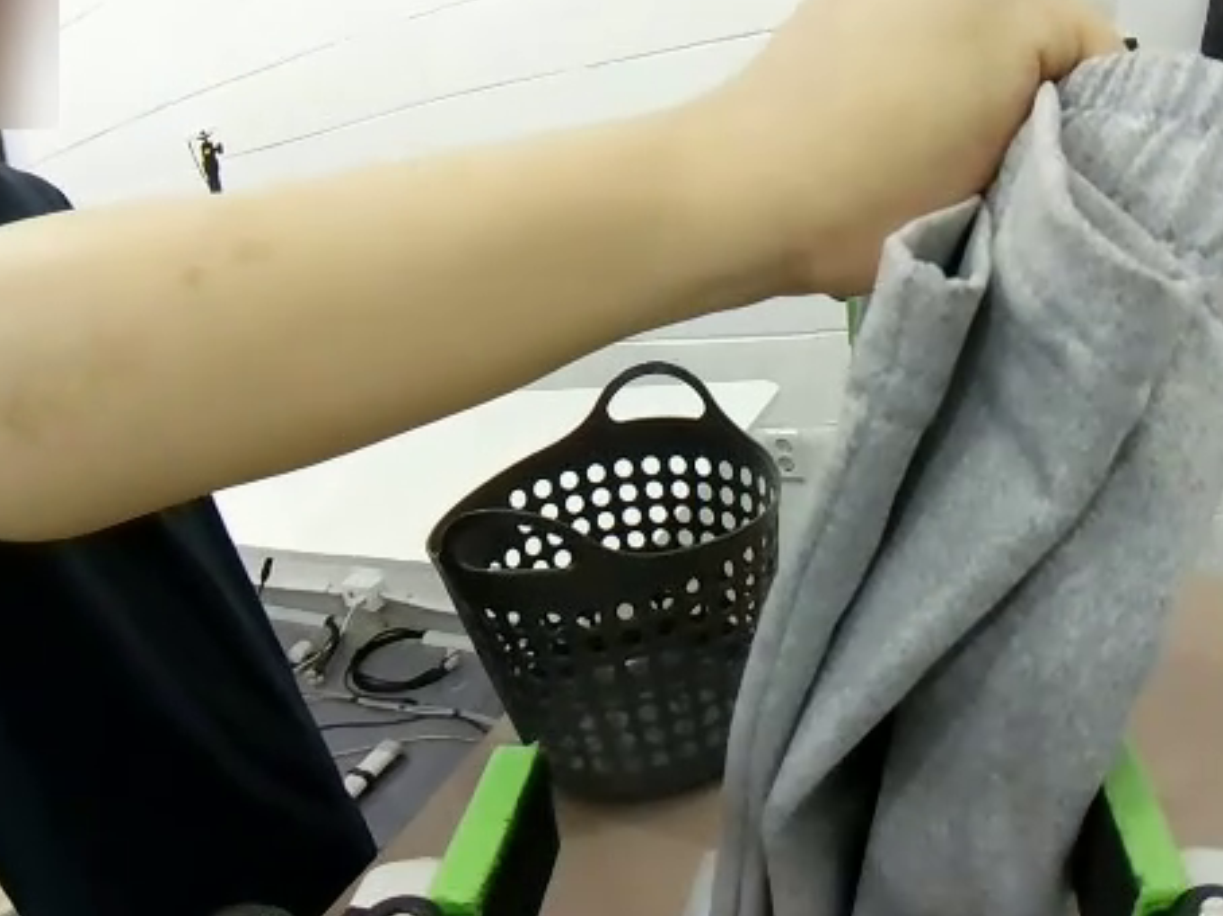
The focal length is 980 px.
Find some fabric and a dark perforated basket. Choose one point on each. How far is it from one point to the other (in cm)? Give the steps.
Fabric: pixel (92, 691), depth ≈ 49.4 cm
Dark perforated basket: pixel (607, 569), depth ≈ 54.9 cm
Difference in the image plane ≈ 31.1 cm
Depth difference = 54.9 − 49.4 = 5.5 cm
Total distance = √(difference in the image plane² + depth difference²) = √(31.1² + 5.5²) = 31.6 cm
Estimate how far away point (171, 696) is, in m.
0.540
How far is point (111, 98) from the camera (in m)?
2.321
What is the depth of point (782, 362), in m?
1.837
